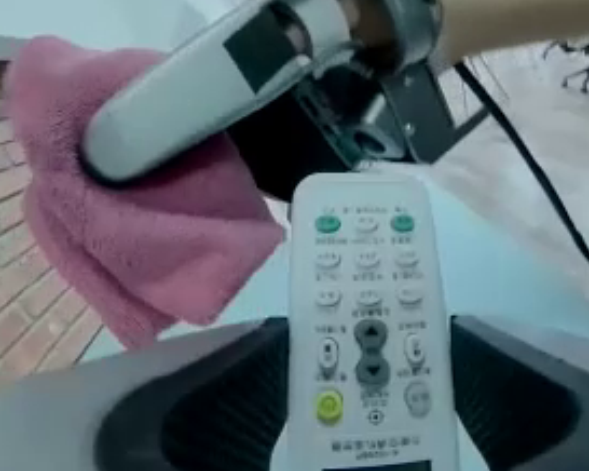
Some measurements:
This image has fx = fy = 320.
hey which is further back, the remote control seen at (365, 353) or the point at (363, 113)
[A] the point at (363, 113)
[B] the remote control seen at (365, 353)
A
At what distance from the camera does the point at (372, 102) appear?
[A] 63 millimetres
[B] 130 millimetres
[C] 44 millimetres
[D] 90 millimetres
B
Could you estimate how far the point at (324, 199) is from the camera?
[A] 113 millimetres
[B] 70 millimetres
A
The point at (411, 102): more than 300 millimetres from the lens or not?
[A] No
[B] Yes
A
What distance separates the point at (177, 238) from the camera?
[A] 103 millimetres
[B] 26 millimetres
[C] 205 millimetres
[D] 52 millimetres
A
